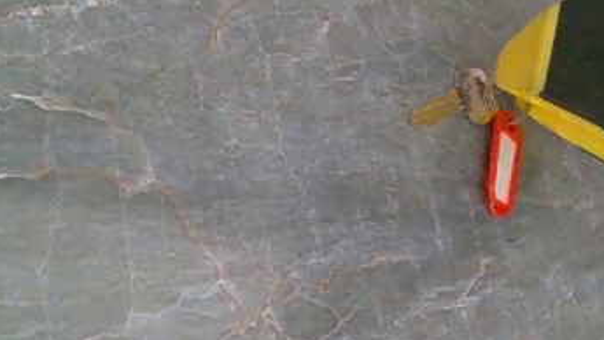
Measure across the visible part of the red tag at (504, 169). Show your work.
Real span ~ 4.5 cm
Edges: (500, 216), (509, 113)
Span in the image = sqrt((509 - 500)**2 + (216 - 113)**2) = 103 px
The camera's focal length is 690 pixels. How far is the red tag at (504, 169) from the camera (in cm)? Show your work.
Distance from the camera = focal length * real span / span in the image = 690 * 4.5 / 103 = 30.1 cm
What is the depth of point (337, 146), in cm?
24.0
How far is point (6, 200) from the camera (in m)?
0.170
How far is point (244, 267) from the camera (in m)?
0.208
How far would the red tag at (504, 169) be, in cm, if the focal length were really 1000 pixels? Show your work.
Distance from the camera = focal length * real span / span in the image = 1000 * 4.5 / 103 = 43.7 cm
